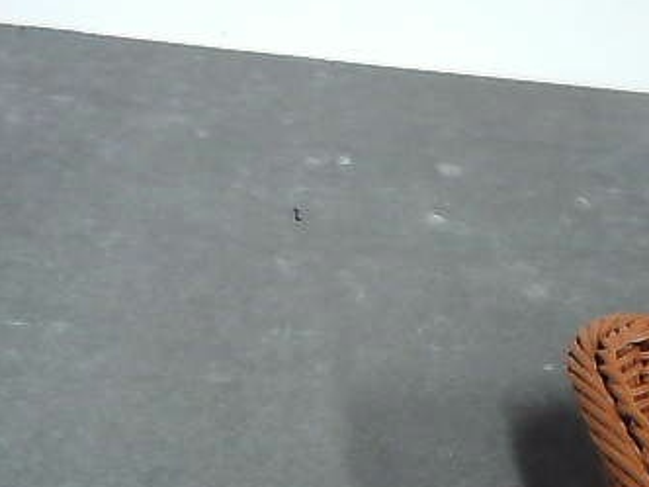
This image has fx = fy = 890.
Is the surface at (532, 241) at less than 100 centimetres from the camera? yes
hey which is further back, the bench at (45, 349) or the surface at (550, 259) the surface at (550, 259)
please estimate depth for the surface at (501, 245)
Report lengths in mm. around 488 millimetres
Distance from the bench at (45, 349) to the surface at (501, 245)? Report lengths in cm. around 25.1 centimetres
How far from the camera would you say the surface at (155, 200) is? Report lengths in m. around 0.484 metres
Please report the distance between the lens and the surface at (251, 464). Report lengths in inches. around 12.2 inches
